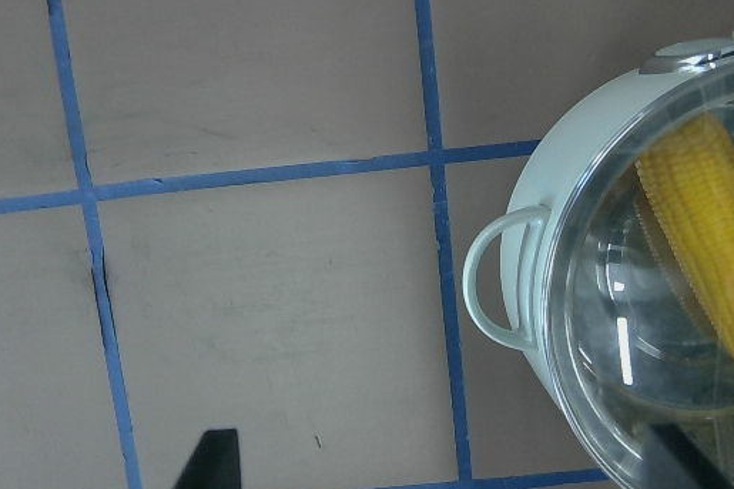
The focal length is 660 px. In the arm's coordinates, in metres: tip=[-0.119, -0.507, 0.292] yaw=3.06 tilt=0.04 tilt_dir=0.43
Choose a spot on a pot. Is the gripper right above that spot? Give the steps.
Pot: at (610, 320)
Going straight down, the gripper lands at: (417, 235)
Offset right in the image: about 0.119 m
Offset up in the image: about -0.046 m
Image right, in the arm's axes = (cos(yaw), sin(yaw)) = (cos(3.06), sin(3.06)) = (-0.997, 0.082)
Image up, in the arm's axes = (-sin(yaw), cos(yaw)) = (-0.082, -0.997)
Move = offset right * image right + offset up * image up = 0.119 * (-0.997, 0.082) + (-0.046) * (-0.082, -0.997) = (-0.115, 0.056) m
Goal = tip + move = (-0.119, -0.507) + (-0.115, 0.056) = (-0.234, -0.451) m
Length of the move = sqrt((-0.115)^2 + 0.056^2) = 0.128 m
Lined up (within 0.02 m)? 0.128 >= 0.02, so no
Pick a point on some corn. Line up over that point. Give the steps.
Corn: at (696, 184)
Going straight down, the gripper lands at: (417, 235)
Offset right in the image: about 0.146 m
Offset up in the image: about 0.042 m
Image right, in the arm's axes = (cos(yaw), sin(yaw)) = (cos(3.06), sin(3.06)) = (-0.997, 0.082)
Image up, in the arm's axes = (-sin(yaw), cos(yaw)) = (-0.082, -0.997)
Move = offset right * image right + offset up * image up = 0.146 * (-0.997, 0.082) + 0.042 * (-0.082, -0.997) = (-0.149, -0.030) m
Goal = tip + move = (-0.119, -0.507) + (-0.149, -0.030) = (-0.268, -0.537) m
Length of the move = sqrt((-0.149)^2 + (-0.030)^2) = 0.152 m
Lined up before the move (within 0.02 m)? 0.152 >= 0.02, so no
